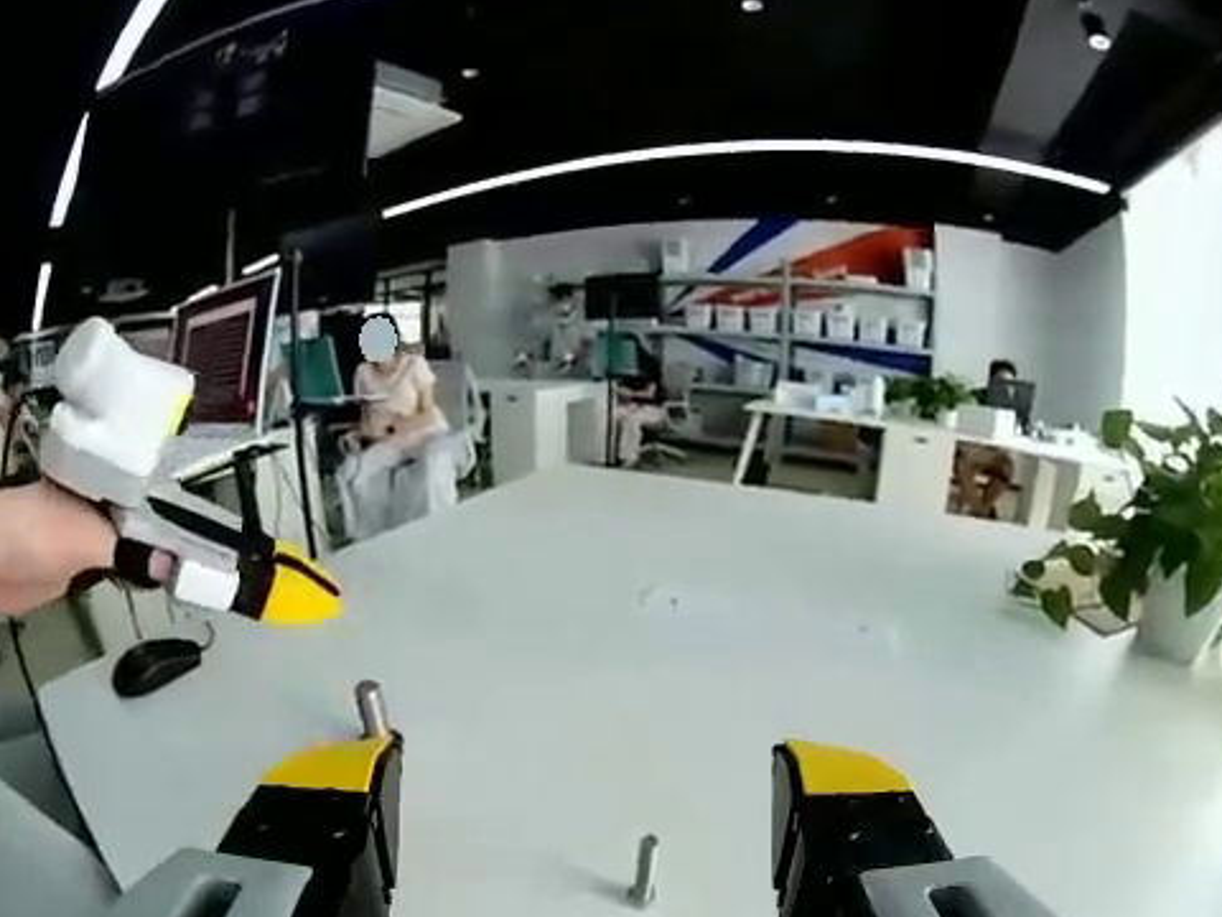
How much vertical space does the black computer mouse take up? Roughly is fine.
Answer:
Approximately 3 cm
